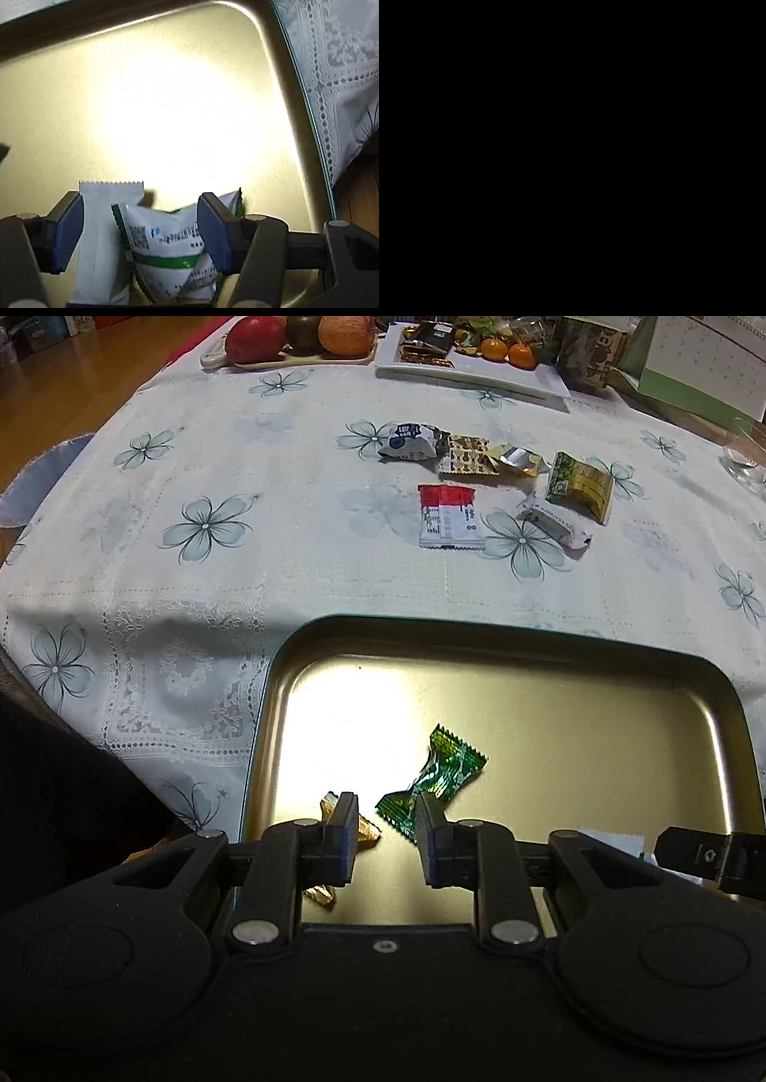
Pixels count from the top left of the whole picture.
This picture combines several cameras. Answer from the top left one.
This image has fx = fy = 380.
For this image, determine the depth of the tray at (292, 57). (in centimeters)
It's about 18.8 centimeters away.

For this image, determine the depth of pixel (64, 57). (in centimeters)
It's about 24.0 centimeters away.

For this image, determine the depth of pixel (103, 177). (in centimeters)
It's about 22.6 centimeters away.

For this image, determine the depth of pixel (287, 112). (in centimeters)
It's about 21.4 centimeters away.

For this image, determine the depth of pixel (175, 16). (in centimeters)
It's about 23.3 centimeters away.

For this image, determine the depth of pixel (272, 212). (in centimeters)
It's about 20.9 centimeters away.

